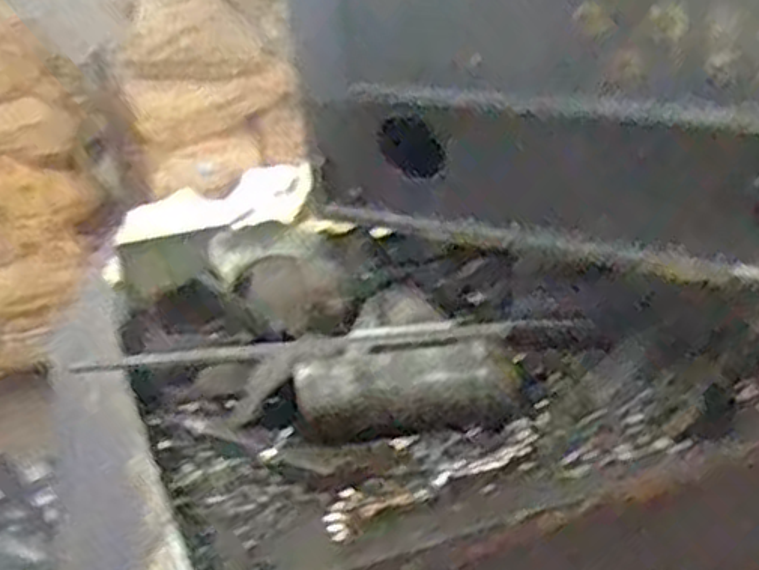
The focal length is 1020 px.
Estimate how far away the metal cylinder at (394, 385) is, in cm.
59.3
